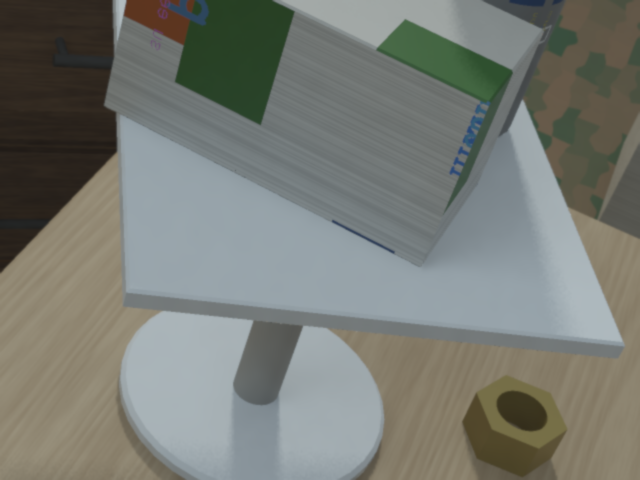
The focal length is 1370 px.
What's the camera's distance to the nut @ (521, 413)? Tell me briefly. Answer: Depth: 63.8 centimetres.
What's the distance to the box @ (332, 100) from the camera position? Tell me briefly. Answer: The camera is 44.7 centimetres from the box @ (332, 100).
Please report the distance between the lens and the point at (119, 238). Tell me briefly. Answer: Roughly 66.8 centimetres from the viewpoint.
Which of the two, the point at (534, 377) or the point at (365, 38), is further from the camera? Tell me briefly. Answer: The point at (534, 377) is the more distant one.
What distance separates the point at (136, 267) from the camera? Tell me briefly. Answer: About 42.8 centimetres from the camera.
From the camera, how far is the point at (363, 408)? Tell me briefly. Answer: Estimated at 61.3 centimetres.
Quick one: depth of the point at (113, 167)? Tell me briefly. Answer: Estimated at 70.9 centimetres.
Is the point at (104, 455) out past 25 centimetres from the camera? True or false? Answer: True.
